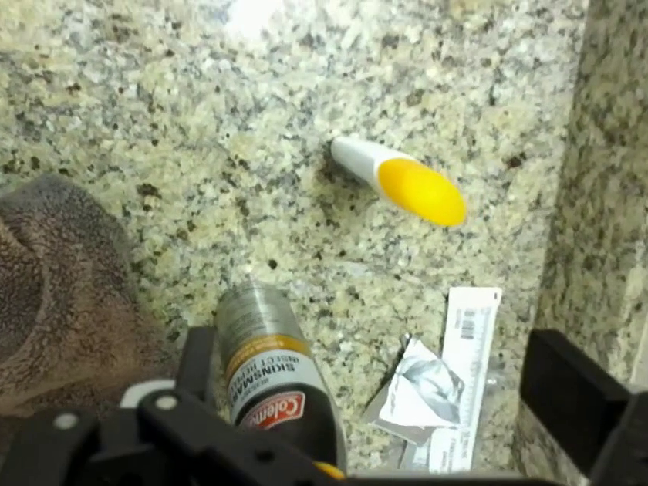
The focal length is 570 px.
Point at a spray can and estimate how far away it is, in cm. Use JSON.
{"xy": [280, 402], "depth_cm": 25.1}
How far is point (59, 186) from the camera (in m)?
0.305
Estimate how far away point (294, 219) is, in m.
0.364
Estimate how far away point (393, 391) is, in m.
0.409
